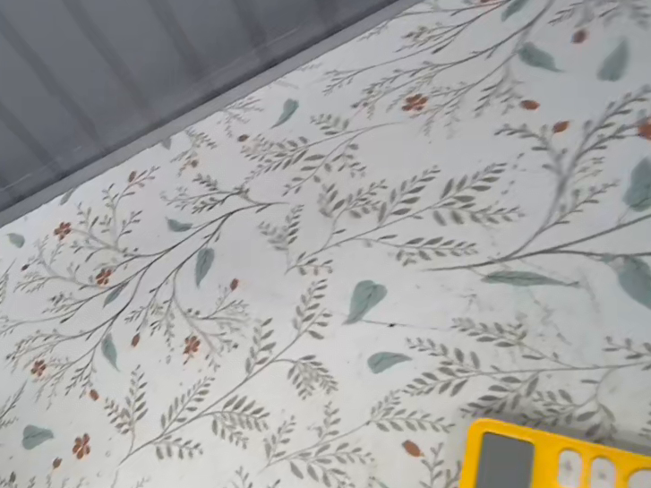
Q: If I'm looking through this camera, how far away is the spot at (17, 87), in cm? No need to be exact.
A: 48 cm
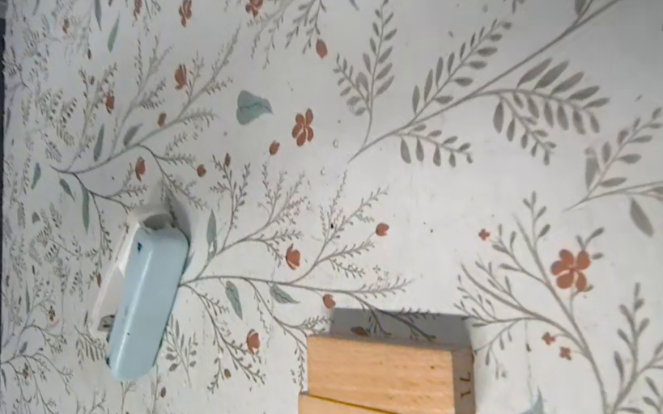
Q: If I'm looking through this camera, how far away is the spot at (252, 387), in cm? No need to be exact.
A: 29 cm
